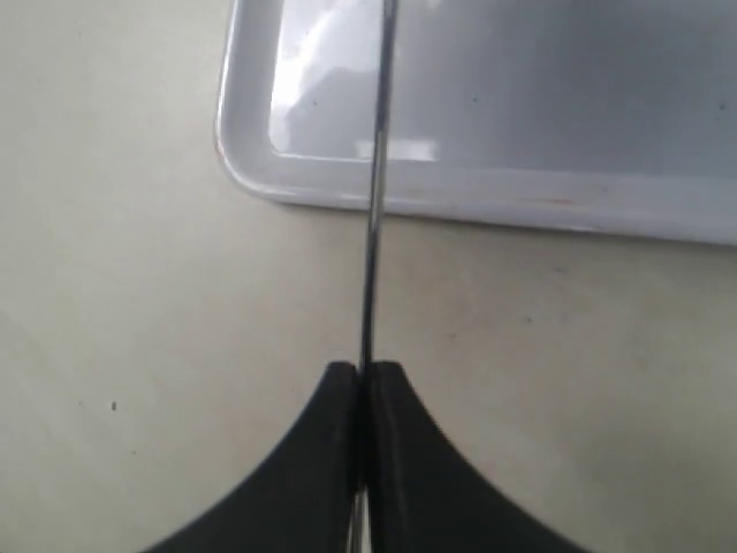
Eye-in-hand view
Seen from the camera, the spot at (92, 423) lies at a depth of 26.3 cm.
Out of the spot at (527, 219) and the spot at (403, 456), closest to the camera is the spot at (403, 456).
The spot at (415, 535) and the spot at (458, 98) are 16.0 cm apart.
